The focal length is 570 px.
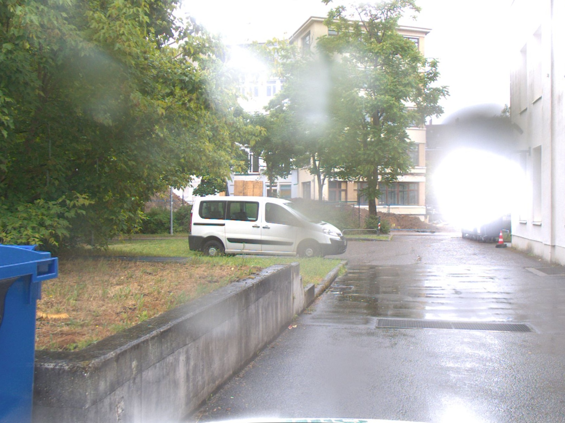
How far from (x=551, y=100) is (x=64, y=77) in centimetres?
1322

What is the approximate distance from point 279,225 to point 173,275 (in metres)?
10.5

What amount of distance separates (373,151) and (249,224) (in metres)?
15.7

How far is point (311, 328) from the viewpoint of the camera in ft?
25.1

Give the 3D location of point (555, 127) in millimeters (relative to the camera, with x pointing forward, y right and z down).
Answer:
(15405, 7432, -2185)

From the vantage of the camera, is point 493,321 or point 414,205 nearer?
point 493,321

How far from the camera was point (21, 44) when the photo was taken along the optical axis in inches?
206

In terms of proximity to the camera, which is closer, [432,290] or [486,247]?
[432,290]

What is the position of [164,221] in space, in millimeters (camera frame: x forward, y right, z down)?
(31984, -6609, 558)

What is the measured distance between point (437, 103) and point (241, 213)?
20.3m

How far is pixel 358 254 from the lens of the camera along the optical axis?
19.2 meters

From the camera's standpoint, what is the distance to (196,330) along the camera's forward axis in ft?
14.0

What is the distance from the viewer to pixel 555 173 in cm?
1543

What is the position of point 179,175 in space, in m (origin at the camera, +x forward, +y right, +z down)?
(9.61, -1.73, -0.57)

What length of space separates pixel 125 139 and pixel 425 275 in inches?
318

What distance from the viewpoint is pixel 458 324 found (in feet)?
25.6

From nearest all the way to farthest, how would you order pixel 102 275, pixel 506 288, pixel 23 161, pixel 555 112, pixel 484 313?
1. pixel 102 275
2. pixel 23 161
3. pixel 484 313
4. pixel 506 288
5. pixel 555 112

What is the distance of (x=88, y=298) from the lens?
15.7 feet

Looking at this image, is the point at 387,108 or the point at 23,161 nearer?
the point at 23,161

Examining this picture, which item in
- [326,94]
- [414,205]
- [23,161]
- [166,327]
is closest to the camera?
[166,327]

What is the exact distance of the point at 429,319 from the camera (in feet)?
27.2

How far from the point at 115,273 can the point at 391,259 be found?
1167 cm

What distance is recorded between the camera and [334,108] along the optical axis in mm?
37349
